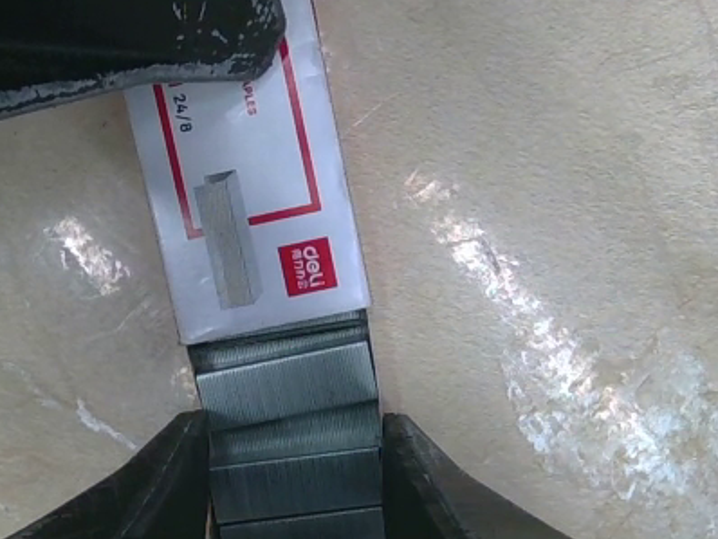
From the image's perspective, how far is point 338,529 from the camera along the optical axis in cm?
14.2

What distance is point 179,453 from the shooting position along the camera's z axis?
0.368ft

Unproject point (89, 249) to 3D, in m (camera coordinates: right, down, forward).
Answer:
(-0.057, -0.004, 0.148)

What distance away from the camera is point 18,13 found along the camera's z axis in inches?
3.47

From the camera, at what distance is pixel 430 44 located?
151mm

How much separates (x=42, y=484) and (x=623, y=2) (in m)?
0.159

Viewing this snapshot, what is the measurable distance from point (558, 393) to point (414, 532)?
70mm

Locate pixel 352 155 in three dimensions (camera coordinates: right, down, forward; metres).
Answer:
(-0.002, -0.023, 0.150)

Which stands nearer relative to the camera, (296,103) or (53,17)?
(53,17)

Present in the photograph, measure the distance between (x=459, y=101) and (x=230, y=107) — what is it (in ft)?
0.156

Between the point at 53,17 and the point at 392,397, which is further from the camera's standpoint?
the point at 392,397

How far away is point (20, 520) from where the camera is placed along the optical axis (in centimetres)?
14.8

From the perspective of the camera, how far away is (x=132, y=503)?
8.9 centimetres

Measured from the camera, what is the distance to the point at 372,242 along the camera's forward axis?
0.151m

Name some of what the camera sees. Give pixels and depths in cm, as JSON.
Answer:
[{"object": "beige mottled table", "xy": [650, 172], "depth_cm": 15.3}, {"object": "small red-and-white cardboard sleeve", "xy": [244, 154], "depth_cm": 13.6}]

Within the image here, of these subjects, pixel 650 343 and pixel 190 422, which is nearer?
pixel 190 422

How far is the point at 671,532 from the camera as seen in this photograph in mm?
154

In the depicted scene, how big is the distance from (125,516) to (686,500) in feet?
0.406
